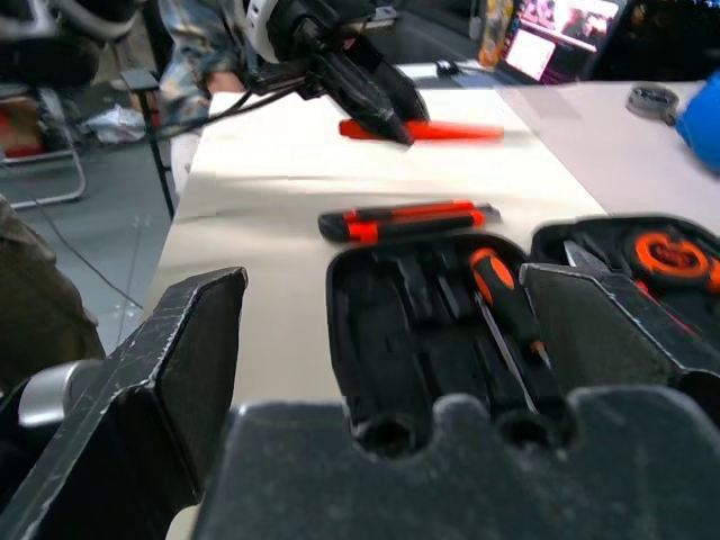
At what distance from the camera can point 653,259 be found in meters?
0.308

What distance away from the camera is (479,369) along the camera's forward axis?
0.248 meters

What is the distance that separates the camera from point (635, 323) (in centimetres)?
6.3

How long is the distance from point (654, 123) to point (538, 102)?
14.3 cm

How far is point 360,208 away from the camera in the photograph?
14.67 inches

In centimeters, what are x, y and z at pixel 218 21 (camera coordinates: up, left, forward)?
(54.0, 29.5, 95.1)

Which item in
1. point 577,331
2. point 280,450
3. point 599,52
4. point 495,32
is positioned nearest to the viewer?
point 280,450

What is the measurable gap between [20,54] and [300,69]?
0.177 metres

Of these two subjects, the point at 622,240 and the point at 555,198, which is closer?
the point at 622,240

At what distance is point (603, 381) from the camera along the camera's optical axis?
2.74 inches

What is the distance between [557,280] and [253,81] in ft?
0.861

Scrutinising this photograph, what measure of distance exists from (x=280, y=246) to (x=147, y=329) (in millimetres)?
288

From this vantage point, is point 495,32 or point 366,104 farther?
point 495,32

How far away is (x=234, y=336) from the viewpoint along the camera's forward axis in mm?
89

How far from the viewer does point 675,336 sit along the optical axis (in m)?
0.061

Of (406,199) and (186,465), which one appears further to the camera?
(406,199)

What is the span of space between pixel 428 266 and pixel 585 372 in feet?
0.785

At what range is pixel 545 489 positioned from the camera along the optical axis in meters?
0.040

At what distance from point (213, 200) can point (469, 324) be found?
0.254 metres

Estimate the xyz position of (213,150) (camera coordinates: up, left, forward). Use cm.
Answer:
(12.9, 15.1, 47.2)

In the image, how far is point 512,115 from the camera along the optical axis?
1.843 feet

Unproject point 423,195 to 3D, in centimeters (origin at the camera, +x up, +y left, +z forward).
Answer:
(7.0, -6.4, 41.2)

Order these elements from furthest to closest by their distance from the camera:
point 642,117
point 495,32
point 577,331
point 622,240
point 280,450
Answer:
point 495,32 → point 642,117 → point 622,240 → point 577,331 → point 280,450
